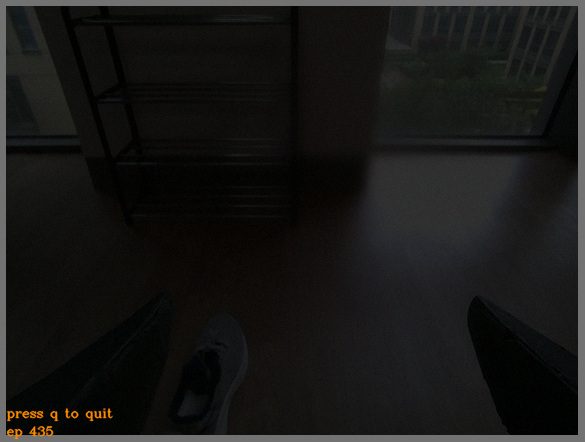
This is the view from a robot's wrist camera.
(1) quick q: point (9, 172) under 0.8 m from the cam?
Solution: no
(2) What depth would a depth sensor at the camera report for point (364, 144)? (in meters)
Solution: 1.132 m
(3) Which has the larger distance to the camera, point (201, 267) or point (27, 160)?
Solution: point (27, 160)
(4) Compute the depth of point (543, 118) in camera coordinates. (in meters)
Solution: 1.535 m
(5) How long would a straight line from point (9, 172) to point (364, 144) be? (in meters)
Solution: 1.280 m
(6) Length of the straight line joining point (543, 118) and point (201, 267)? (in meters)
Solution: 1.581 m
